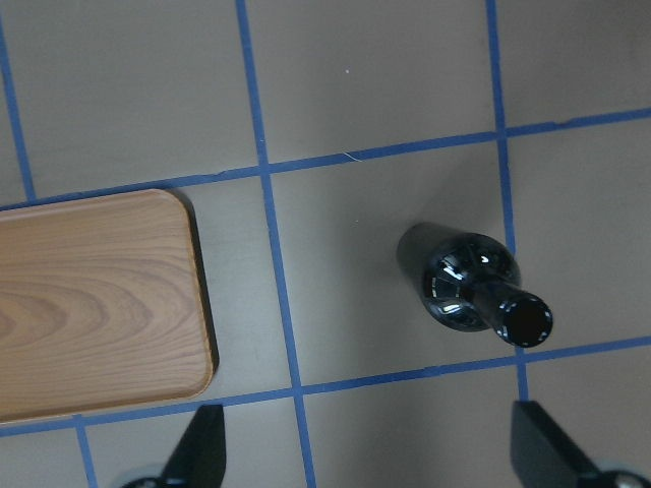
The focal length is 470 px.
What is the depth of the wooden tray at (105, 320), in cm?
50.4
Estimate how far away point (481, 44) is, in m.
0.47
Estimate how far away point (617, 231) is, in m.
0.49
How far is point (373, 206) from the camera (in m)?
0.48
